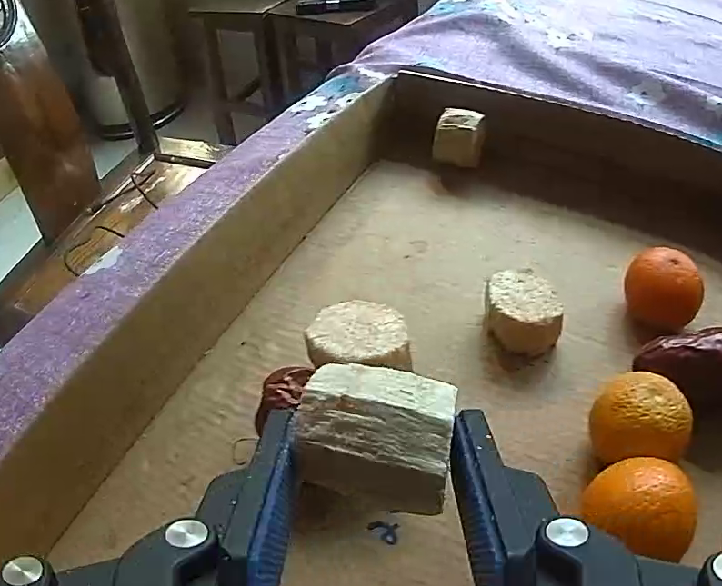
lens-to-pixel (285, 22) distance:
126.7 cm
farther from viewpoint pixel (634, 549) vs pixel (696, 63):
Pixel (696, 63)
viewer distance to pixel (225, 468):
16.9 cm
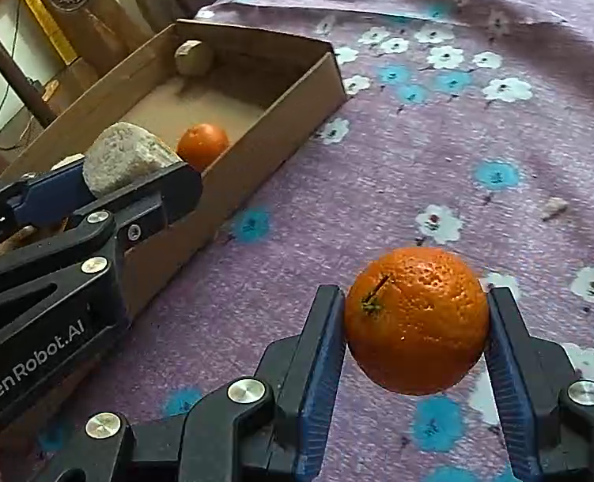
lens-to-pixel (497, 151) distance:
22.1 cm
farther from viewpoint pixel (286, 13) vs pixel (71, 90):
Pixel (71, 90)
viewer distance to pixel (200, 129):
28.2 cm
